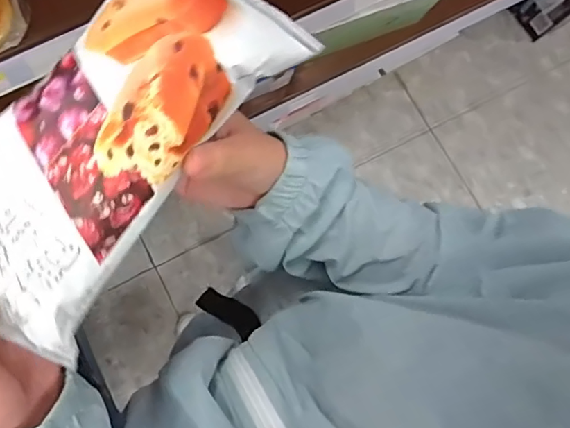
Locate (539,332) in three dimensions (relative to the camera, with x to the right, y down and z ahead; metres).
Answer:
(0.102, 0.047, 0.244)

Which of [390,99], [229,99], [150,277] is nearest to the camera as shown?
[229,99]

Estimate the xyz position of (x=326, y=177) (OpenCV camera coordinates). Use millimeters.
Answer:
(23, -23, 325)

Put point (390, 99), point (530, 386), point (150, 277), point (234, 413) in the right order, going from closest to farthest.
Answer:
point (530, 386) < point (234, 413) < point (150, 277) < point (390, 99)

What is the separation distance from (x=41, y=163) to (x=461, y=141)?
1548 mm

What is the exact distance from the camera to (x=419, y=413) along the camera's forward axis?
232mm

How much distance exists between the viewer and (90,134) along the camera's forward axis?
0.716ft

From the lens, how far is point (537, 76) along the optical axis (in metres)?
1.61

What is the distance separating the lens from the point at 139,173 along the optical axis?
0.749 feet

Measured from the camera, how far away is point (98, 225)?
226mm

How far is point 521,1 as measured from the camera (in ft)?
5.07

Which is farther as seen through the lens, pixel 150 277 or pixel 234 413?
pixel 150 277

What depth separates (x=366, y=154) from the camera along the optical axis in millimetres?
1471

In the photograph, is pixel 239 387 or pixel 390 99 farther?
pixel 390 99

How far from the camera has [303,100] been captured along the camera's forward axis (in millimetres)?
1412

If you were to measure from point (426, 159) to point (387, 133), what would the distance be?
128 mm

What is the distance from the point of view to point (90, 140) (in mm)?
218

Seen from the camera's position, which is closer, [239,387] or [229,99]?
[229,99]

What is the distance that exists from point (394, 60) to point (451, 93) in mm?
190

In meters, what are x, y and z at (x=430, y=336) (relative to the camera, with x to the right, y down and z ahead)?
(0.064, 0.054, 0.260)

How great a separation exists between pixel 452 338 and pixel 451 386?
0.03 meters

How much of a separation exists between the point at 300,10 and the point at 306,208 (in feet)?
2.92

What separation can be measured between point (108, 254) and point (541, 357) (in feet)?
0.59
